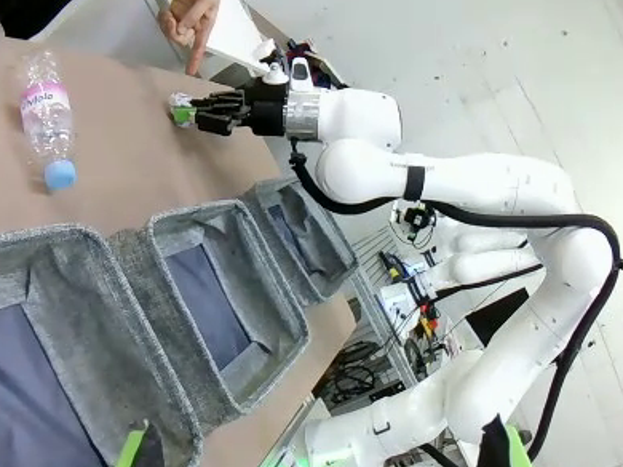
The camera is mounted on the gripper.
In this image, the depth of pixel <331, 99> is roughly 0.87 m.
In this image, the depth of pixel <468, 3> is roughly 3.62 m.
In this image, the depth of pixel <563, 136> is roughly 3.55 m.
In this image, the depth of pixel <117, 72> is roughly 0.81 m.
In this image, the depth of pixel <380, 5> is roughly 3.79 m.
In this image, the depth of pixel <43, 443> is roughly 0.40 m.
